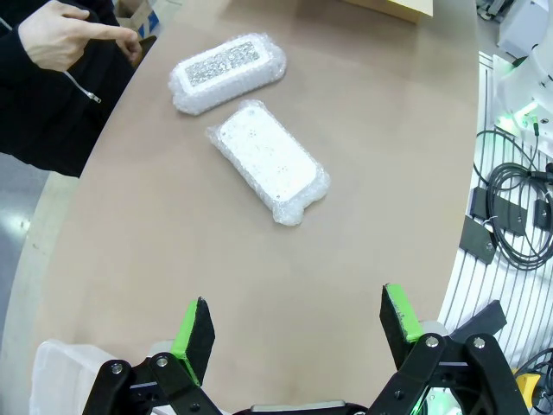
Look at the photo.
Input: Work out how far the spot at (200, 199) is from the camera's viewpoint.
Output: 43.4 cm
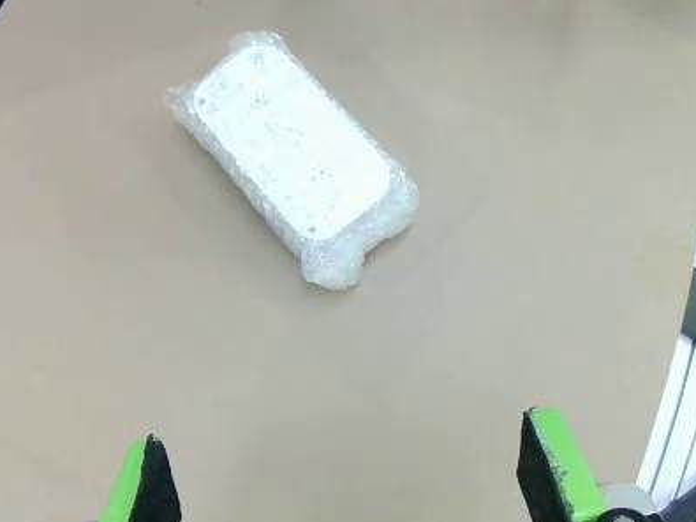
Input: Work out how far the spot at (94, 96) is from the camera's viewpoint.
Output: 44.8 cm
